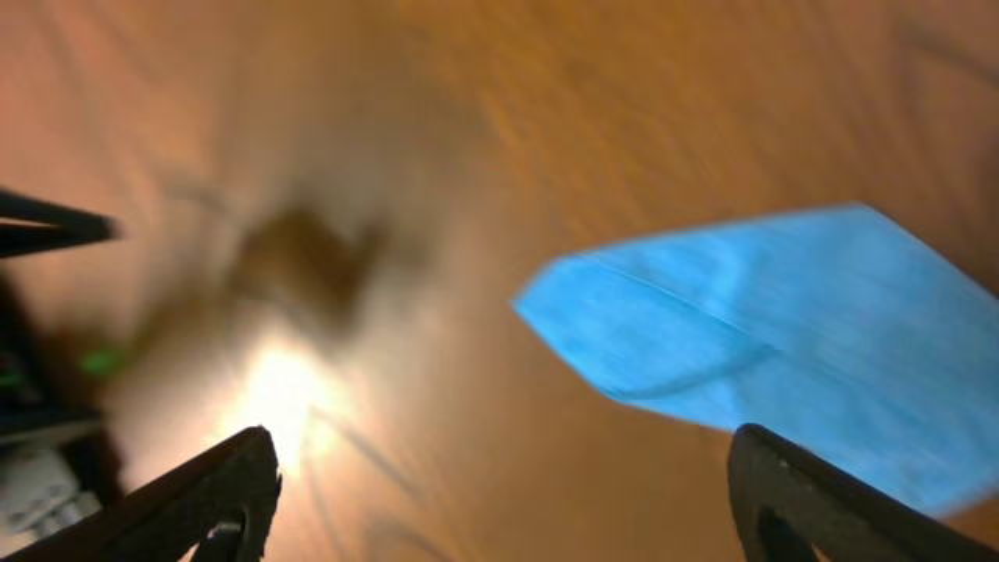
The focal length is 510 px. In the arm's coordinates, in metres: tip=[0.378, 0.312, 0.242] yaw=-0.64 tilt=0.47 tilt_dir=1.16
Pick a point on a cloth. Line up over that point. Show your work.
Cloth: at (792, 322)
Going straight down, the gripper lands at: (537, 339)
Gap right in the image ≈ 0.164 m
Gap up in the image ≈ 0.014 m
Image right, in the arm's axes = (cos(yaw), sin(yaw)) = (cos(-0.64), sin(-0.64)) = (0.802, -0.597)
Image up, in the arm's axes = (-sin(yaw), cos(yaw)) = (0.597, 0.802)
Move = gap right · image right + gap up · image up = 0.164 · (0.802, -0.597) + 0.014 · (0.597, 0.802) = (0.140, -0.087) m
Goal = tip + move = (0.378, 0.312) + (0.140, -0.087) = (0.518, 0.225) m
Length of the move = √(0.140² + (-0.087)²) = 0.165 m
Lined up already (within 0.02 m)? 0.165 ≥ 0.02, so no
